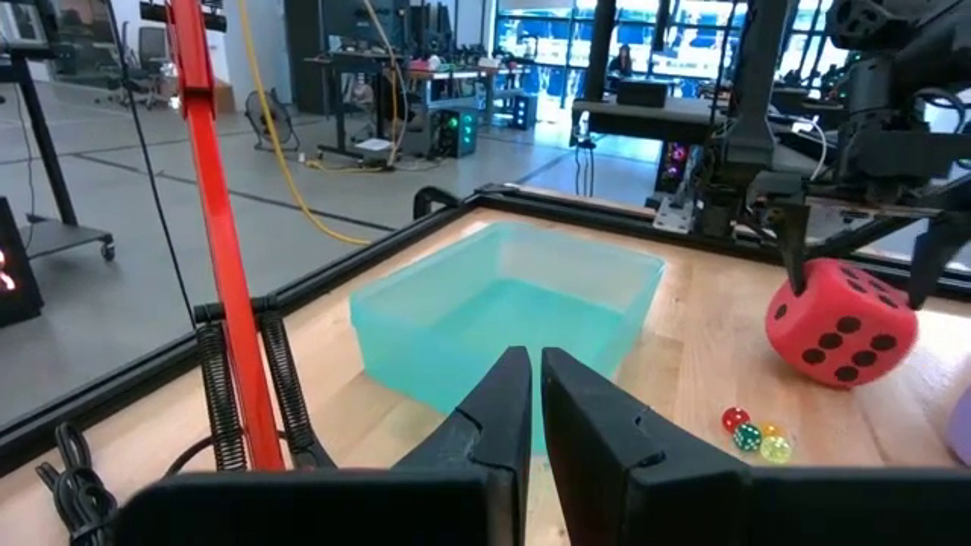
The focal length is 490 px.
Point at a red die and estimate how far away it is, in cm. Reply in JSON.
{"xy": [841, 331], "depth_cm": 39.1}
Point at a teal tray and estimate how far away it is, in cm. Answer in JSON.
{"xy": [531, 287], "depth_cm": 55.2}
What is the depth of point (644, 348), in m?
0.461
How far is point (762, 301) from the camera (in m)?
0.569
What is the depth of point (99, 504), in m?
0.260
